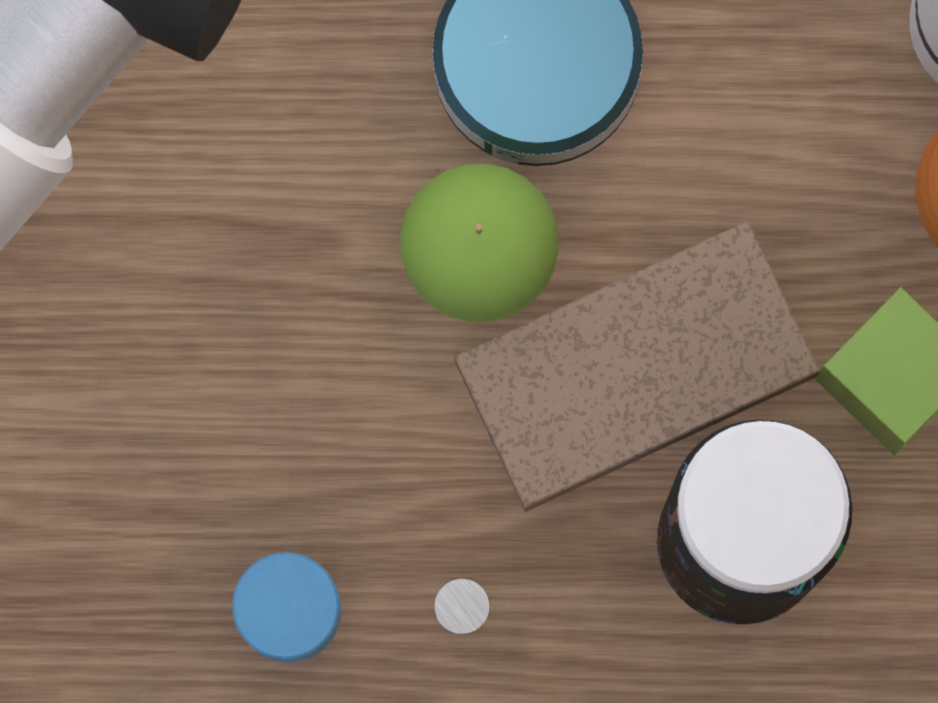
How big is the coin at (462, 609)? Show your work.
Actual size ≈ 2.2 cm
Edges: (462, 578), (462, 633)
Size in pixels = 633 − 578 = 55 px
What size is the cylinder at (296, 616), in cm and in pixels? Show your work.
Actual size ≈ 4.4 cm
Edges: (248, 568), (326, 646)
Size in pixels = √((326 − 248)² + (646 − 568)²) = 110 px
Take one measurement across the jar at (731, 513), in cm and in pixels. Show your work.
Actual size ≈ 6.8 cm
Edges: (670, 489), (839, 557)
Size in pixels = √((839 − 670)² + (557 − 489)²) = 182 px
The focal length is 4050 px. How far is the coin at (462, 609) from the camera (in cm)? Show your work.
Distance = focal length × actual size ÷ size in pixels = 4050 × 2.2 ÷ 55 = 162.0 cm
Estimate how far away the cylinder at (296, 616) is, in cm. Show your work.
Distance = focal length × actual size ÷ size in pixels = 4050 × 4.4 ÷ 110 = 162.0 cm
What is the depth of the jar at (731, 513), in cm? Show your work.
Distance = focal length × actual size ÷ size in pixels = 4050 × 6.8 ÷ 182 = 151.3 cm
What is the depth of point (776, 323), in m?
1.632
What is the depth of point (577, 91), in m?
1.631
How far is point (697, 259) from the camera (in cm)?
163.6
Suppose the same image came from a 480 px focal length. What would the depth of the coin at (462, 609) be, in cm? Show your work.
Distance = focal length × actual size ÷ size in pixels = 480 × 2.2 ÷ 55 = 19.2 cm
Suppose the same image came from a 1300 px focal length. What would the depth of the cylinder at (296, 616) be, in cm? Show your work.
Distance = focal length × actual size ÷ size in pixels = 1300 × 4.4 ÷ 110 = 52.0 cm
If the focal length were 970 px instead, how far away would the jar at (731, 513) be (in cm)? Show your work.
Distance = focal length × actual size ÷ size in pixels = 970 × 6.8 ÷ 182 = 36.2 cm
